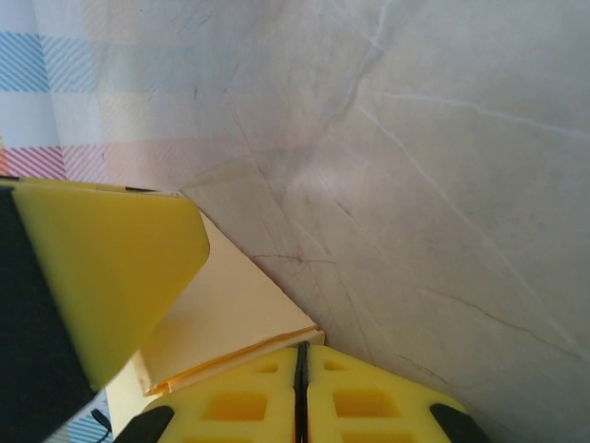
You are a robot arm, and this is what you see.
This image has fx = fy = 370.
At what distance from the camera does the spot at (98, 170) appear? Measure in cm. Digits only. 35.2
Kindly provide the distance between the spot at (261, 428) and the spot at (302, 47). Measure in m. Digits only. 0.077
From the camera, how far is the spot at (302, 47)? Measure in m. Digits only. 0.085
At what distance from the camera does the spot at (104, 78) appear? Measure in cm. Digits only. 25.9
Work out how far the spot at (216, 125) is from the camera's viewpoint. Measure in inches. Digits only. 5.0
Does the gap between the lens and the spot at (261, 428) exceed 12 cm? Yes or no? No.
